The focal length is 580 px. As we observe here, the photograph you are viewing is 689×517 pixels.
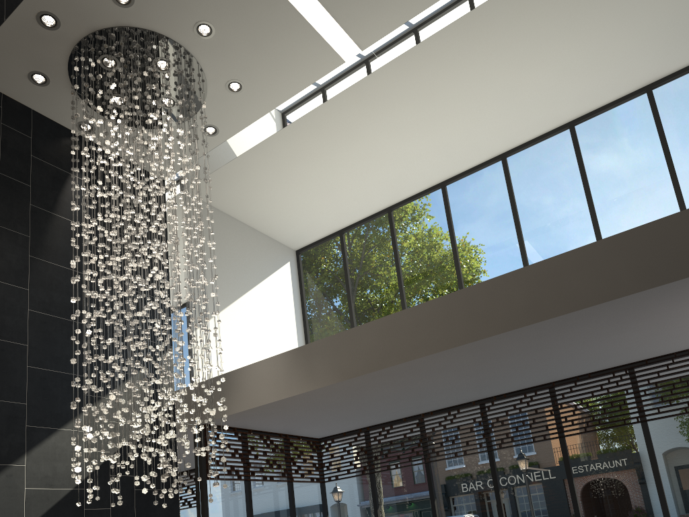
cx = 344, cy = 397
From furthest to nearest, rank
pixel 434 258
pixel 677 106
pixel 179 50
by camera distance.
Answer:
pixel 434 258, pixel 677 106, pixel 179 50

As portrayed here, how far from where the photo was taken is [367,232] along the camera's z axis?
869 cm

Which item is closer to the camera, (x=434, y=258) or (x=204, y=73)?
(x=204, y=73)

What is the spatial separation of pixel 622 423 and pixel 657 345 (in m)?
1.00

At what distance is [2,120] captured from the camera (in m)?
5.66

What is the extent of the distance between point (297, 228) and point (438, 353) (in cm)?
449

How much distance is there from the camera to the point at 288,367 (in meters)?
6.13

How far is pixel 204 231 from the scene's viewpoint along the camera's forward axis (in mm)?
7718

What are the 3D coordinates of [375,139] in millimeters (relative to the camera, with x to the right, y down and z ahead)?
(379, -3134, 7026)

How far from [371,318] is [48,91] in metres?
4.66

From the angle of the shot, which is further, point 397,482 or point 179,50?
point 397,482

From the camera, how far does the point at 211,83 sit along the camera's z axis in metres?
5.92

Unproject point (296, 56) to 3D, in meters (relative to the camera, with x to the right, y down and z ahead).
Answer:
(-0.47, -3.36, 5.72)

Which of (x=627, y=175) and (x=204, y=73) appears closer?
(x=204, y=73)

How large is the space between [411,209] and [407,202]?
13 centimetres

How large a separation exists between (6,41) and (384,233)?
497cm

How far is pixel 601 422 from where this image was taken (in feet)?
21.2

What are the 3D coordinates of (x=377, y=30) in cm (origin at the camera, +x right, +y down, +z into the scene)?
(32, -350, 553)

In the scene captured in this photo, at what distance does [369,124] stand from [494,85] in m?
1.43

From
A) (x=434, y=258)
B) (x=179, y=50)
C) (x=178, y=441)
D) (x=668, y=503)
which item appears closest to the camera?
(x=178, y=441)

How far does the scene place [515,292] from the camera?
4.82m

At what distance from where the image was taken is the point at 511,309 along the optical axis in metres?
4.82

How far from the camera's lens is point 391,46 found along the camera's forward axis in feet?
18.8
